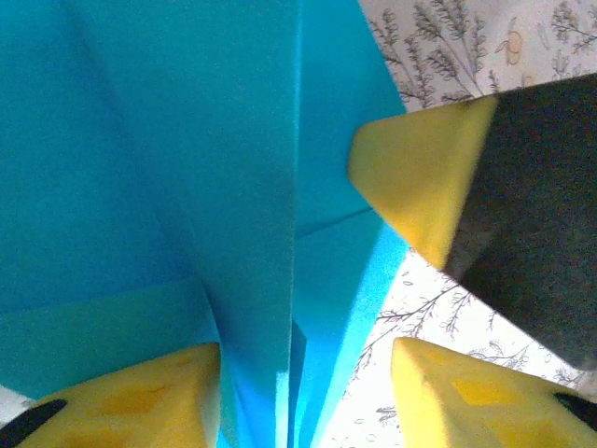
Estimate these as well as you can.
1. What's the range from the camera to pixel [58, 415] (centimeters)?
6.0 cm.
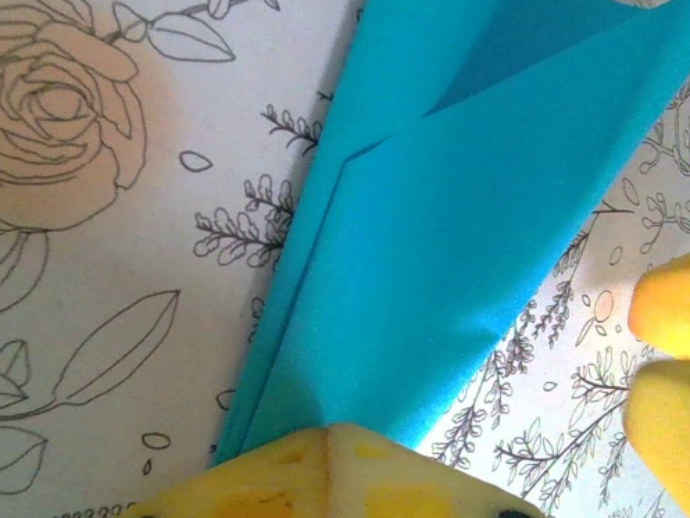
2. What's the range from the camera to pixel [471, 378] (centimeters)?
11.8 cm.
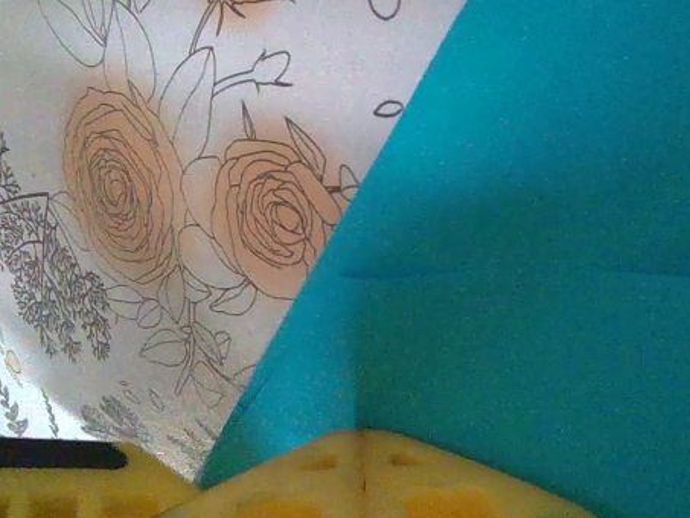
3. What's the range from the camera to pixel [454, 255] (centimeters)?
7.4 cm.
